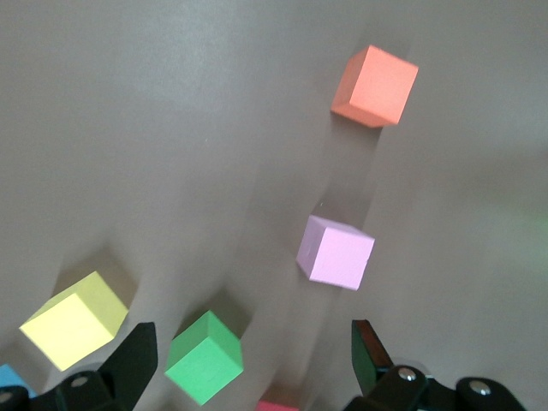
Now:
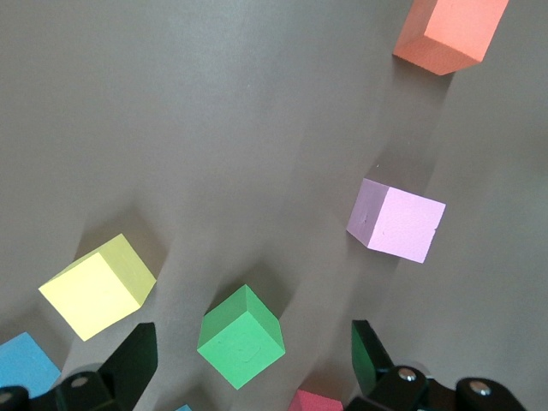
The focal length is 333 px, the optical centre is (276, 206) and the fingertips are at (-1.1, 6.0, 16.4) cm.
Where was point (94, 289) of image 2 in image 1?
[71, 325]
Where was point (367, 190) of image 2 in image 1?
[311, 226]
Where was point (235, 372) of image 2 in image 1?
[200, 390]
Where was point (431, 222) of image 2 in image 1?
[363, 255]
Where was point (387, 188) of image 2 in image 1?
[325, 227]
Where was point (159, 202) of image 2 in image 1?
[129, 242]
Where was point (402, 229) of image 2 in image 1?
[338, 262]
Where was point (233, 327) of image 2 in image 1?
[197, 351]
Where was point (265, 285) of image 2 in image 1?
[227, 311]
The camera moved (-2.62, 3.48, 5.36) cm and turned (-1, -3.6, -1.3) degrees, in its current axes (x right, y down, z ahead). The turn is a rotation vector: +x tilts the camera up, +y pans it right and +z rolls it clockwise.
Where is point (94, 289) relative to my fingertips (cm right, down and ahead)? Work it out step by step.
In image 1: (71, 325)
Lens distortion: small
With the camera's turn undone = (71, 325) rotated by (1, 3.6, 1.3) degrees = (97, 310)
Shift in y = 310 - 289 = 21 px
Pixels from centre = 310 - 206 = 104 px
Depth = (focal length × move down - pixels from centre × move ahead) / shift = (333 × 3.48 - 104 × 5.36) / 21 = (1158.84 - 557.44) / 21 = 601.4 / 21 = 28.6 cm
Right of the camera = (x - centre x) × depth / focal length = (94 - 276) × 28.6 / 333 = -15.6 cm
Down from the camera = (y - centre y) × depth / focal length = (289 - 206) × 28.6 / 333 = 7.1 cm
Offset = (right, down, depth) - fingertips = (-15.6, 7.1, 28.6) - (-1.1, 6.0, 16.4) = (-14.5, 1.1, 12.2) cm
Would the fingertips close on that exact spot? no
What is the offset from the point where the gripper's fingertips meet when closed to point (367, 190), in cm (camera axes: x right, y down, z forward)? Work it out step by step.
In image 1: (311, 226)
Lens distortion: small
With the camera's turn undone = (311, 226) rotated by (1, 3.6, 1.3) degrees = (332, 221)
Shift in x = 332 - 367 = -35 px
Pixels from centre = 332 - 276 = 56 px
Depth = (focal length × move right - pixels from centre × move ahead) / shift = (333 × (-2.62) - 56 × 5.36) / (-35) = (-872.46 - 300.16) / (-35) = -1172.62 / (-35) = 33.5 cm
Right of the camera = (x - centre x) × depth / focal length = (367 - 276) × 33.5 / 333 = 9.2 cm
Down from the camera = (y - centre y) × depth / focal length = (190 - 206) × 33.5 / 333 = -1.6 cm
Offset = (right, down, depth) - fingertips = (9.2, -1.6, 33.5) - (-1.1, 6.0, 16.4) = (10.3, -7.6, 17.1) cm
Would the fingertips close on that exact spot? no
